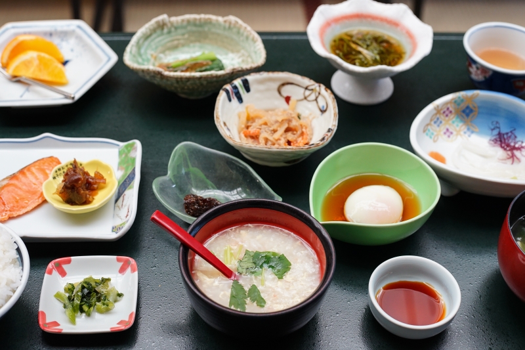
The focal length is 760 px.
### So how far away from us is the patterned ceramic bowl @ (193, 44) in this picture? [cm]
Roughly 86 cm from the viewpoint.

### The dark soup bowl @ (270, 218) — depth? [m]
About 0.61 m from the camera.

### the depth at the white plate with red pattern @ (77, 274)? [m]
Roughly 0.62 m.

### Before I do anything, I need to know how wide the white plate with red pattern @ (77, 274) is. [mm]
That'd be about 80 mm.

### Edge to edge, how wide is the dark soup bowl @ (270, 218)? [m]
About 0.11 m across.

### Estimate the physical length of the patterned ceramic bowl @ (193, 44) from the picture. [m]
Looks like 0.15 m.

